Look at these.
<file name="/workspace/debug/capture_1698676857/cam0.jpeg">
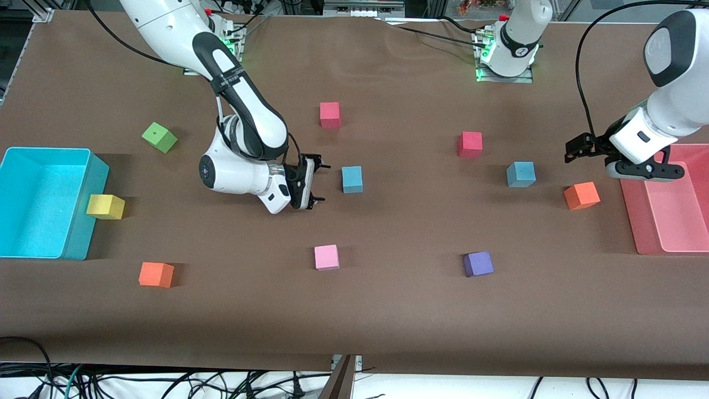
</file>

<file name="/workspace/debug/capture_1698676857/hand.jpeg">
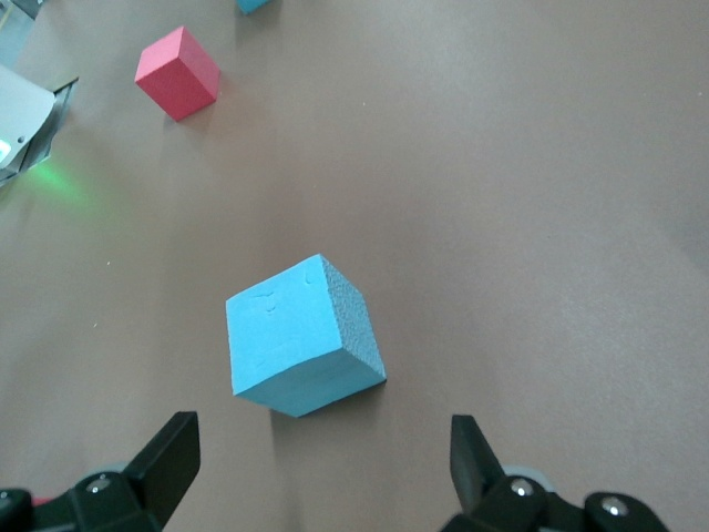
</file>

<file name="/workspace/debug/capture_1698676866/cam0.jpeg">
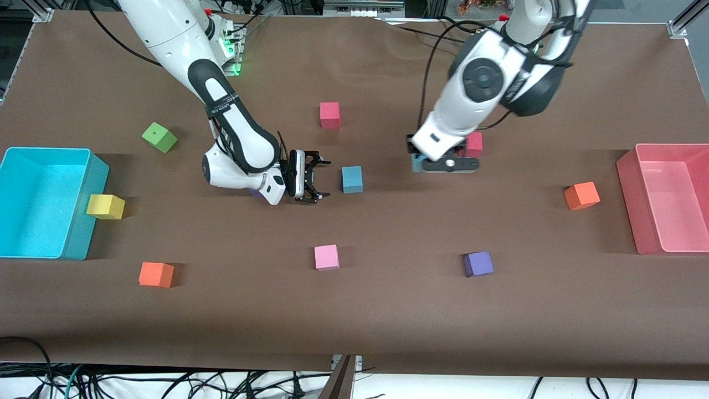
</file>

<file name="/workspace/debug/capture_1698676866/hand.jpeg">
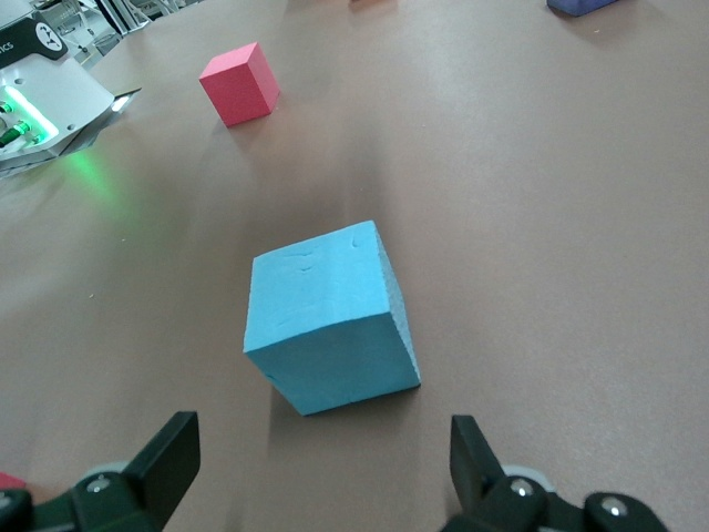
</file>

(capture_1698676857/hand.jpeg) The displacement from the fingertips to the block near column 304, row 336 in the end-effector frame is 0.6 inches to the left, 0.8 inches up and 1.9 inches forward.
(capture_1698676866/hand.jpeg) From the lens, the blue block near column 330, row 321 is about 6.6 inches away.
